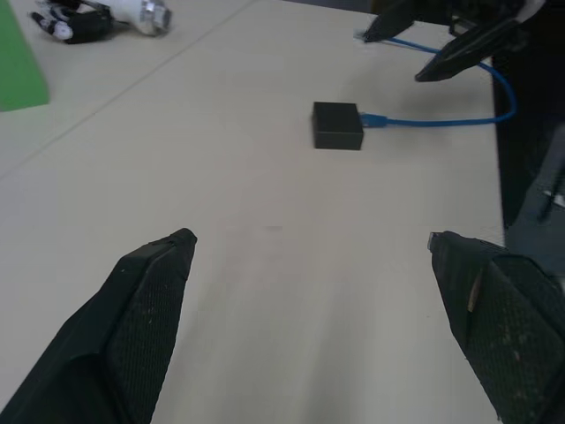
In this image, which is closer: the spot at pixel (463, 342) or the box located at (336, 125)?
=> The spot at pixel (463, 342).
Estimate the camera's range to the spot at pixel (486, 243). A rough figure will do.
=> Estimated at 87 millimeters.
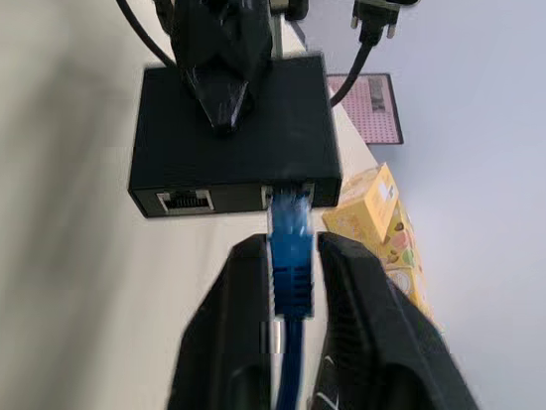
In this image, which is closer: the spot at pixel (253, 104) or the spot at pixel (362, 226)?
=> The spot at pixel (253, 104).
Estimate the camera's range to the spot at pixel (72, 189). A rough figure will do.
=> Estimated at 209 millimeters.
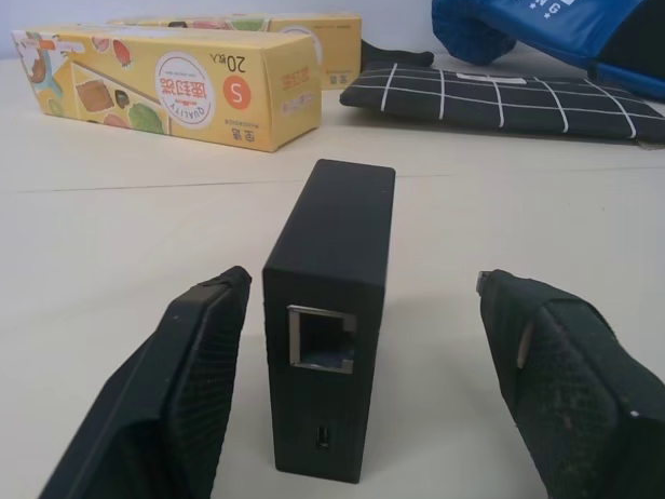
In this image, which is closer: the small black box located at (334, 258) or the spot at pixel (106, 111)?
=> The small black box located at (334, 258).
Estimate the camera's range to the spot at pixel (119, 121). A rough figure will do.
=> Estimated at 314 millimeters.
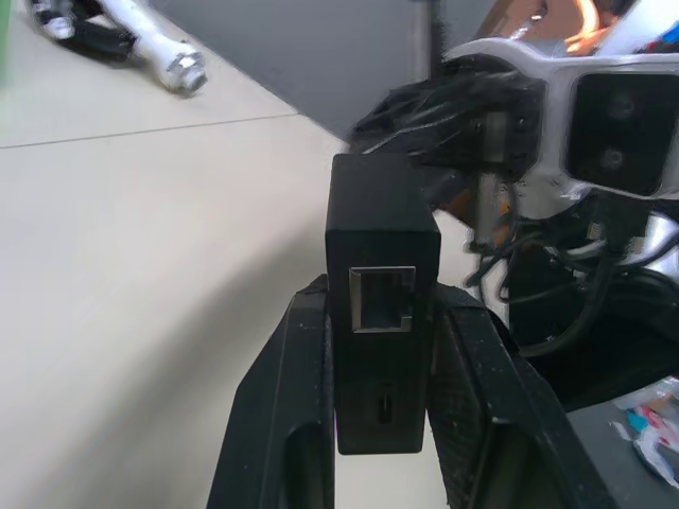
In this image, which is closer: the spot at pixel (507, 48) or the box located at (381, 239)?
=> The box located at (381, 239).
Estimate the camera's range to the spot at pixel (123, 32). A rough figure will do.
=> Estimated at 392 millimeters.
